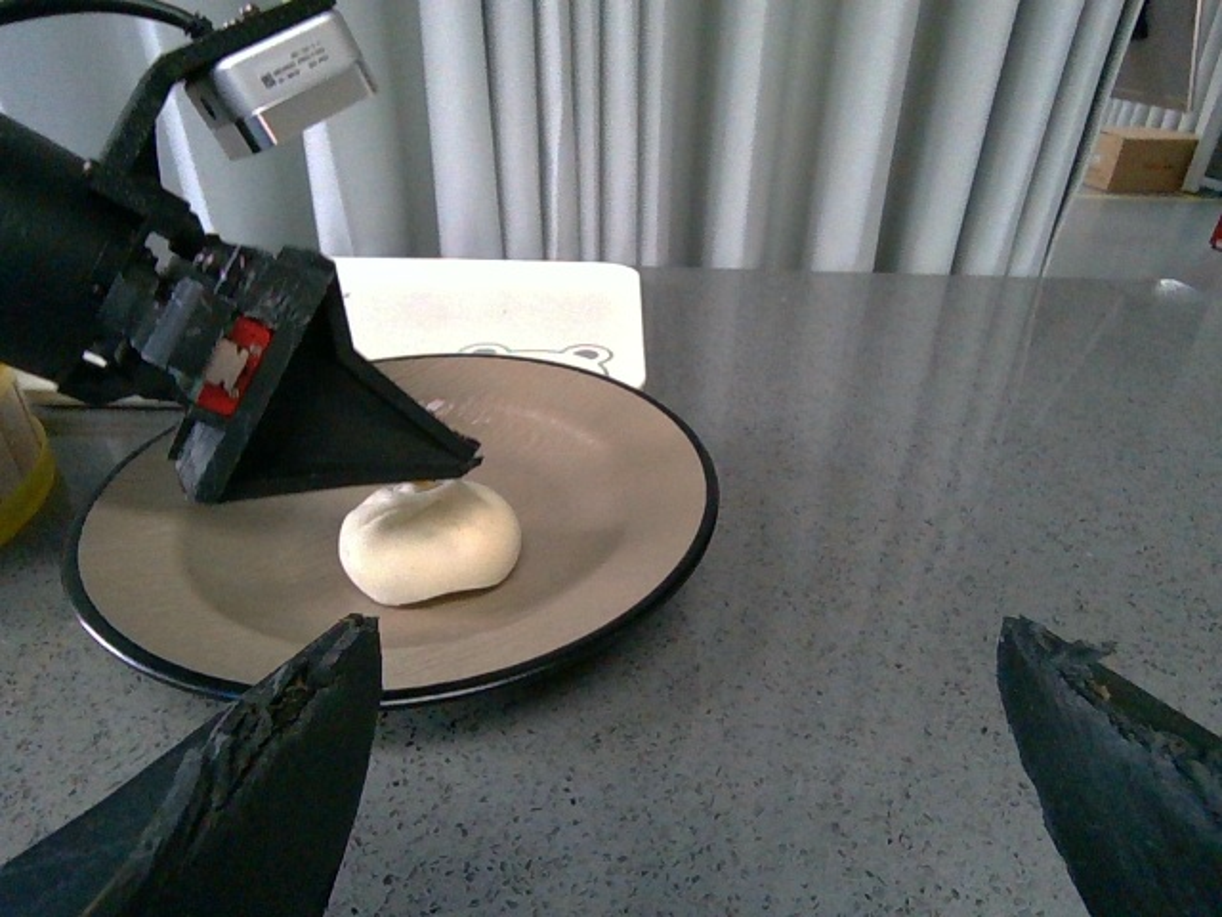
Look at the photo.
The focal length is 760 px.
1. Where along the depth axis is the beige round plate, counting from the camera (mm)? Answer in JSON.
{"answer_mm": 307}
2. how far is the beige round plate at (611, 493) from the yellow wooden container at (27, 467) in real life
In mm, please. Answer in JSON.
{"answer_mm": 272}
